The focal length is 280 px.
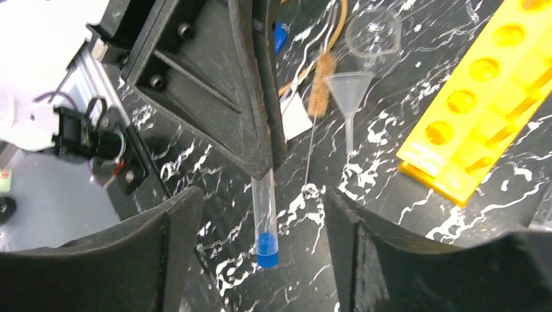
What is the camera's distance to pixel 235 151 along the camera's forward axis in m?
0.146

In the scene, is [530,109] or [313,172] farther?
[313,172]

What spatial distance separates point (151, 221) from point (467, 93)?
26.5 cm

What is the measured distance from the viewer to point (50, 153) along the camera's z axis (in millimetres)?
439

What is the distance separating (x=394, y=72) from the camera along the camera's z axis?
0.356m

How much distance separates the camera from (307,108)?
40.0cm

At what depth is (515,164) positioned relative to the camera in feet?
0.946

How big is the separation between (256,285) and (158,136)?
321 mm

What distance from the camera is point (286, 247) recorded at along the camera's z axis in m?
0.386

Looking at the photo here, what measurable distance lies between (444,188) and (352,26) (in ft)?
0.800

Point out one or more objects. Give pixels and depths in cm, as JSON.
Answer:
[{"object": "blue cap", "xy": [267, 259], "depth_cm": 16.3}]

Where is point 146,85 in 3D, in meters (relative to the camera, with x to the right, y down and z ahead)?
(-0.065, -0.037, 0.141)

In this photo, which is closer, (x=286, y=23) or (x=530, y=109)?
(x=530, y=109)

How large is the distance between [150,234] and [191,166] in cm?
41.0

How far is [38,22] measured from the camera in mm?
596

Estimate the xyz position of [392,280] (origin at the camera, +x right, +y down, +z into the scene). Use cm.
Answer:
(2.6, 2.7, 6.3)

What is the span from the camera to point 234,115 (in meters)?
0.142

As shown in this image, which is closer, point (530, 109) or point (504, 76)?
point (504, 76)
